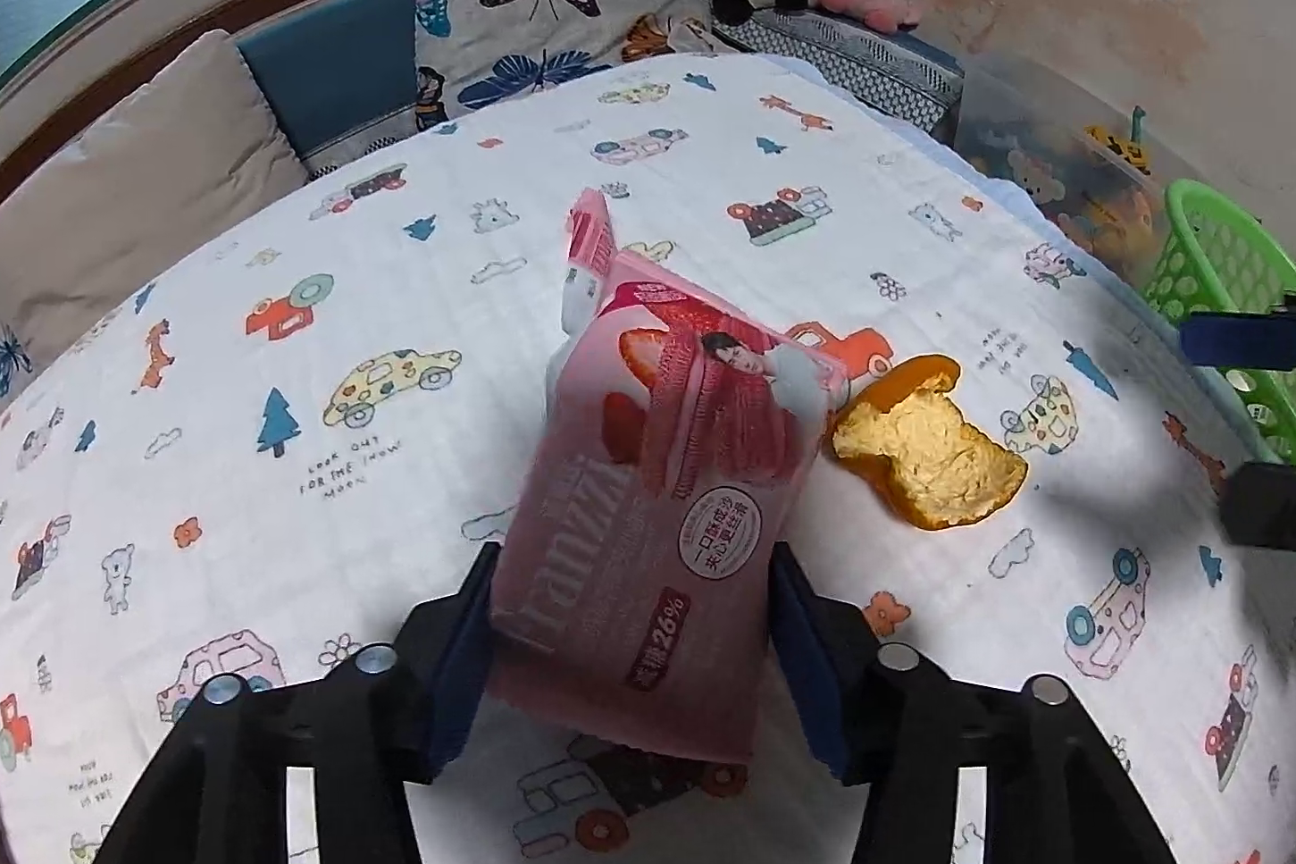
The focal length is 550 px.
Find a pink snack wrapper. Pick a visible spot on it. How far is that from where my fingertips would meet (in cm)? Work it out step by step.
Where the fingertips would meet: at (630, 558), depth ~ 13.1 cm
Pink snack wrapper: at (685, 425), depth ~ 11.0 cm
Ahead = object depth - fingertip depth = 11.0 - 13.1 = -2.1 cm
Right of the fingertips ~ 1.1 cm
Down from the fingertips ~ -3.3 cm
Total distance = sqrt(ahead**2 + right**2 + down**2) = sqrt((-2.1)**2 + 1.1**2 + (-3.3)**2) = 4.1 cm
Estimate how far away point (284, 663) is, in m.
0.12
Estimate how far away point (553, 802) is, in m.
0.10
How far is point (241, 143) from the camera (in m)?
0.62
